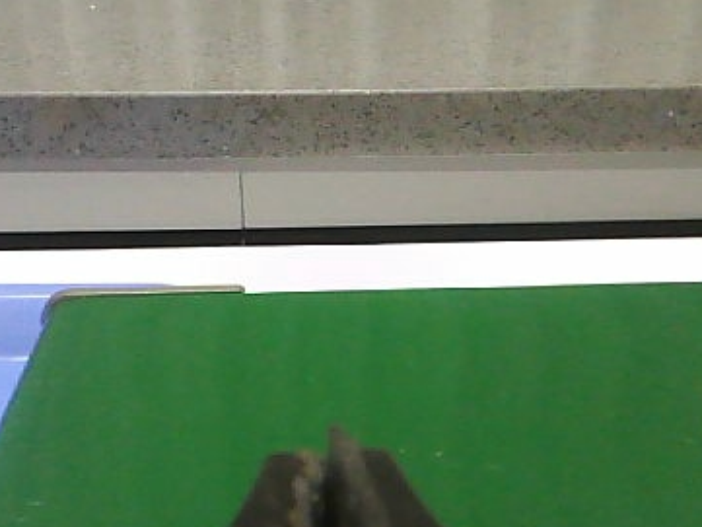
Q: If you measured from the camera, how much farther would the spot at (496,76) be than the spot at (607,327)? Use m. Tell me briefly.
A: Around 0.198m, I think.
Q: What's the distance from my viewpoint to the spot at (49,380)? Use m. Tell me briefly.
A: 0.330m.
Q: Need to know the nearer one: the spot at (315,321) or the spot at (39,84). Answer in a sentence.
A: It looks like the spot at (315,321) is nearer.
Q: Tell me the distance between the camera and the spot at (664,117). Use m. Tell me briefly.
A: 0.552m or so.
Q: What depth does the camera see the spot at (121,109) at? Use m. Answer in a sentence.
A: The camera is 0.536m from the spot at (121,109).
Q: how far the spot at (315,321) from the spot at (607,327)
Use m. Tell me briefly.
A: Around 0.110m, point to point.
Q: Next, the distance between the spot at (121,109) and the spot at (664,117). Use m. Tell me briefly.
A: approx 0.307m
